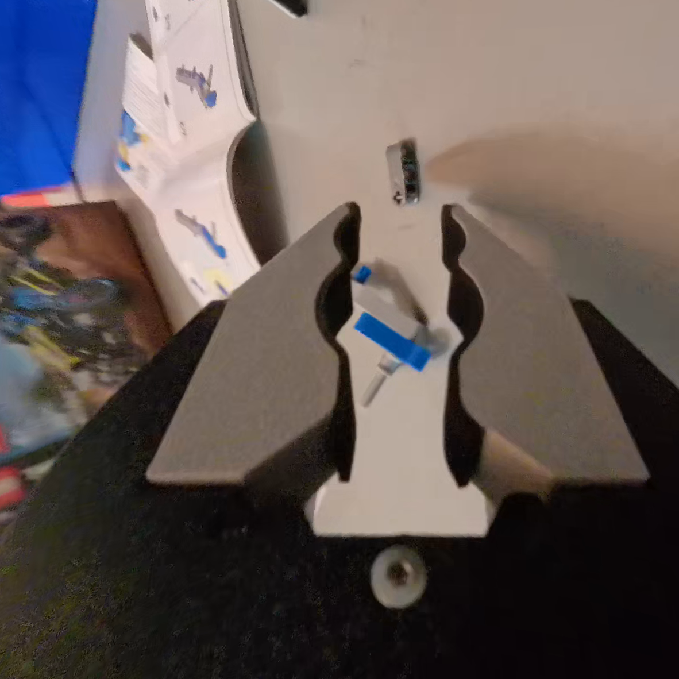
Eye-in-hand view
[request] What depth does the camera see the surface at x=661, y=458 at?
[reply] The depth is 6.4 cm.
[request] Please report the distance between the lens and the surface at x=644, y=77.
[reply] Estimated at 9.5 cm.
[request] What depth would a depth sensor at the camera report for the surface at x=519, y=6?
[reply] It's roughly 11.2 cm from the lens.
